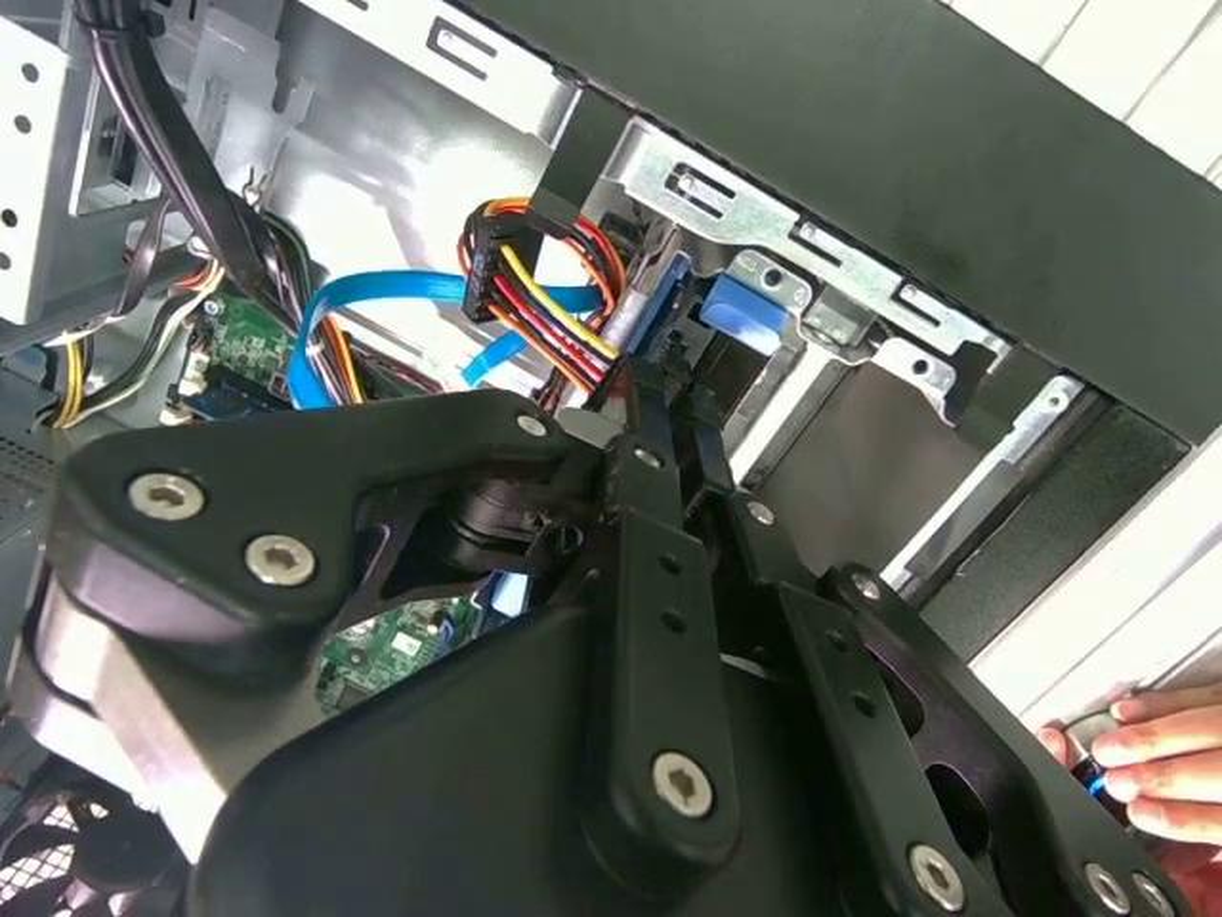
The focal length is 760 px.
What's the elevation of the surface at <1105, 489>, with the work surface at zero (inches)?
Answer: 7.1
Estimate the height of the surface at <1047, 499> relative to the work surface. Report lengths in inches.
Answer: 7.0
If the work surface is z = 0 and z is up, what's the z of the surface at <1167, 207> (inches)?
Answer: 7.1
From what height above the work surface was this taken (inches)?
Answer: 12.5
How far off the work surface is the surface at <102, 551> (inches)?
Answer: 10.4
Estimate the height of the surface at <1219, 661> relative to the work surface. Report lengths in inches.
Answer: 0.0
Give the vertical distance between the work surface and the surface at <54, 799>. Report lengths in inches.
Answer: 3.2
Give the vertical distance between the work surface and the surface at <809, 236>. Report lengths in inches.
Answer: 6.9
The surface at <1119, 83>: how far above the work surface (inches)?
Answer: 0.0
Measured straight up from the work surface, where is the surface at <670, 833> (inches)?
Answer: 10.8
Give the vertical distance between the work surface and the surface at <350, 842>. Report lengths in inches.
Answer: 11.0
